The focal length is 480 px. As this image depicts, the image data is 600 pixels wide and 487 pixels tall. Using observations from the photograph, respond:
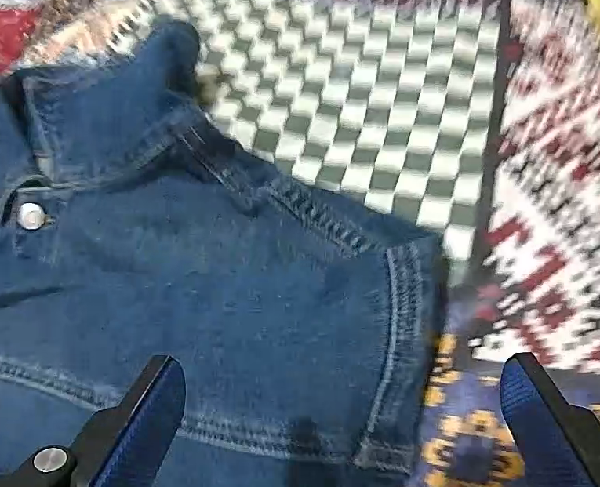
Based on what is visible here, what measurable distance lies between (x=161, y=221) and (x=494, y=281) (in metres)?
0.177

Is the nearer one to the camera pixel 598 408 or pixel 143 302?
pixel 598 408

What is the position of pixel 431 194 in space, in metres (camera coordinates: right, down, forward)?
(0.067, -0.025, 0.240)

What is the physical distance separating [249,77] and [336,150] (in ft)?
0.285

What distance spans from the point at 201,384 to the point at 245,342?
1.14 inches

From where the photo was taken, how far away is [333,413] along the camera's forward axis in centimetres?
19.7

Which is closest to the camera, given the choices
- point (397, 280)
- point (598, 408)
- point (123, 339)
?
point (598, 408)

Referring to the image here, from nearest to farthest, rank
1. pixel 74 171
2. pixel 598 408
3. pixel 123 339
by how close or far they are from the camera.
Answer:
pixel 598 408 < pixel 123 339 < pixel 74 171

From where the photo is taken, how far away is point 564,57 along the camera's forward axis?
25.6 centimetres

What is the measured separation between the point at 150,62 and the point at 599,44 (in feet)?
0.954

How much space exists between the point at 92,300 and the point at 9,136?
145 mm

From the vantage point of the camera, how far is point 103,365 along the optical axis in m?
0.241

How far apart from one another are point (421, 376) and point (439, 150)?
12.3 centimetres

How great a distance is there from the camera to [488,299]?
0.211 metres

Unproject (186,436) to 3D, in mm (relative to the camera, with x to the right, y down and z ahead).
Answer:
(-53, 88, 204)

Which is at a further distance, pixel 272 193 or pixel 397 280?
pixel 272 193

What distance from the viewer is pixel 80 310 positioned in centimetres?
25.7

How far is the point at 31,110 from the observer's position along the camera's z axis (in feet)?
0.961

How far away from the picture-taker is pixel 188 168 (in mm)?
265

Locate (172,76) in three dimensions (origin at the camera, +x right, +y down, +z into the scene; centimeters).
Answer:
(-7.4, -9.5, 26.0)

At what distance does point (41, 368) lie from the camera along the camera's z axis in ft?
0.823

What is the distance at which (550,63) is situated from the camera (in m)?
0.255

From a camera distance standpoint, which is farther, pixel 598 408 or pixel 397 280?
pixel 397 280
